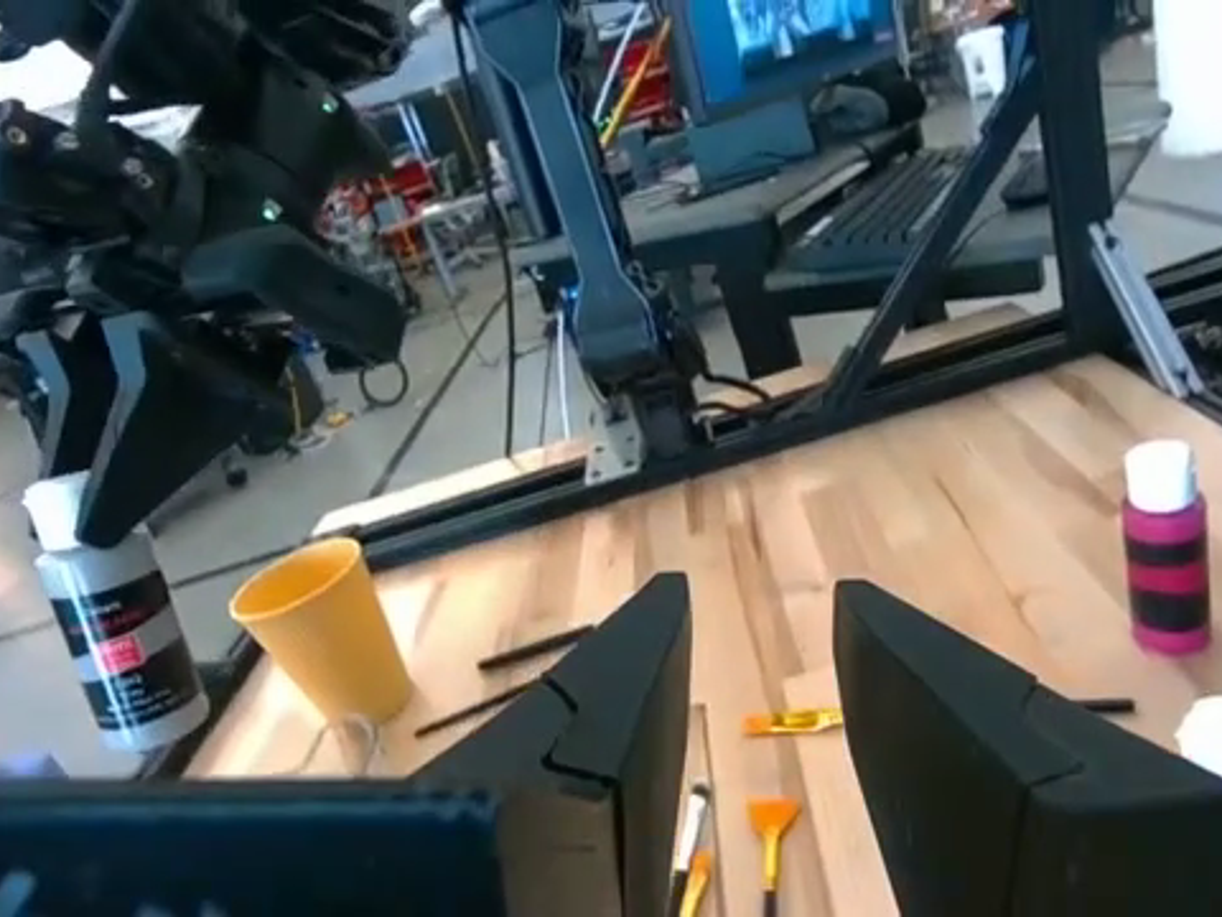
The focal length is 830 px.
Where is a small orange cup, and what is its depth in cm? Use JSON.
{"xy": [322, 622], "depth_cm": 49.9}
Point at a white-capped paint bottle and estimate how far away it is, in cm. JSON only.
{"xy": [108, 622], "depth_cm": 27.9}
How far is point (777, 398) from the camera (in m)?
0.851
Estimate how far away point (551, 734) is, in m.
0.065
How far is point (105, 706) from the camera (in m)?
0.282
